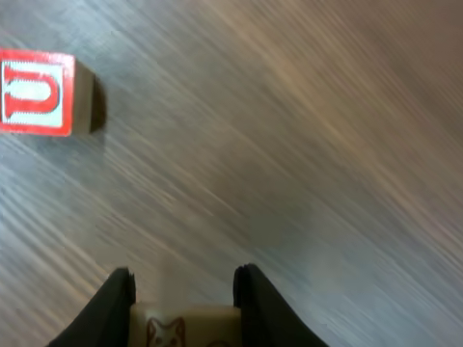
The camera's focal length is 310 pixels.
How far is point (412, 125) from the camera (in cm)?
15.8
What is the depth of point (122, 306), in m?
0.080
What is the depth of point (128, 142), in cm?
15.0
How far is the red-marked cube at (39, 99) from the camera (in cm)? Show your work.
Physical size ~ 2.9 cm
Opposite edges: (37, 133), (44, 52)
Size in pixels = sqrt((44 - 37)**2 + (133 - 52)**2) = 81 px
Depth = focal length * physical size / size in pixels = 310 * 2.9 / 81 = 11.1 cm
